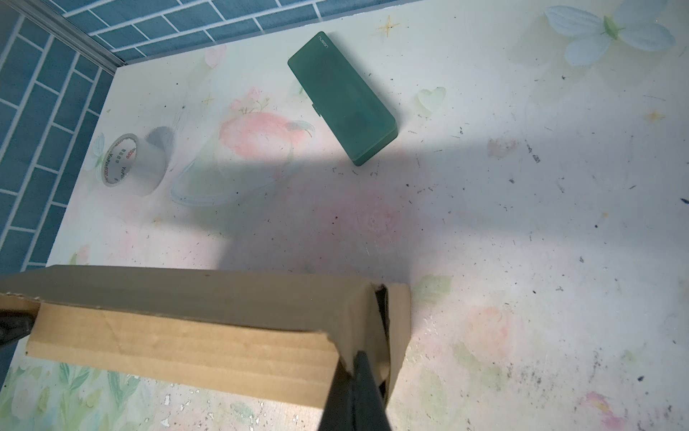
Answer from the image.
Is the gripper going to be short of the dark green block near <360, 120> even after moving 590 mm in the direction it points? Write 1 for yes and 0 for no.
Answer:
0
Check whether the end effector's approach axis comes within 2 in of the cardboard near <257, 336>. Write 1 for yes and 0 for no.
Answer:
1
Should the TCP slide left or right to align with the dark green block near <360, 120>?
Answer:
Right.
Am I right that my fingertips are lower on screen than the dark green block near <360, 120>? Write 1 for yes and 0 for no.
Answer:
1.
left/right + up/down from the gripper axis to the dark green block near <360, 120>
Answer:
Right: 16 mm; up: 61 mm.
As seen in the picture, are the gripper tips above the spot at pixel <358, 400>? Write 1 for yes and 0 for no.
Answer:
1.
